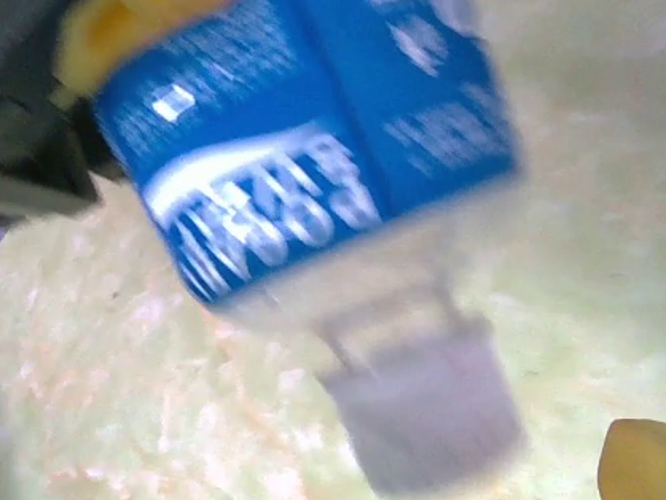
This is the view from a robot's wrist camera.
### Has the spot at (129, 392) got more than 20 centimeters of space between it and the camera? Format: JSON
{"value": true}

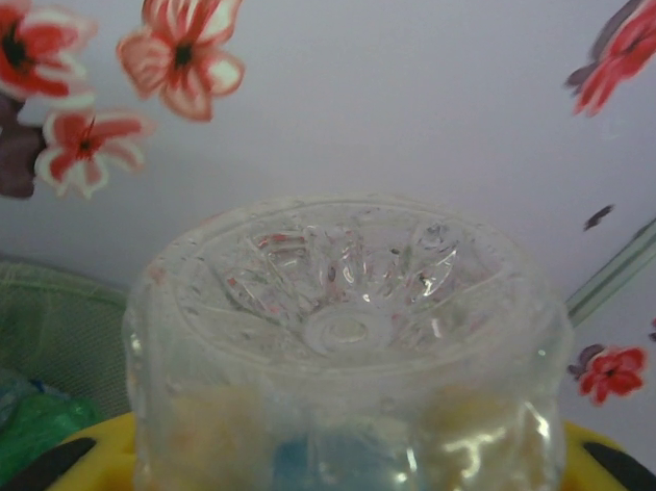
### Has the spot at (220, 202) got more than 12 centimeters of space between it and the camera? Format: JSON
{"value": true}

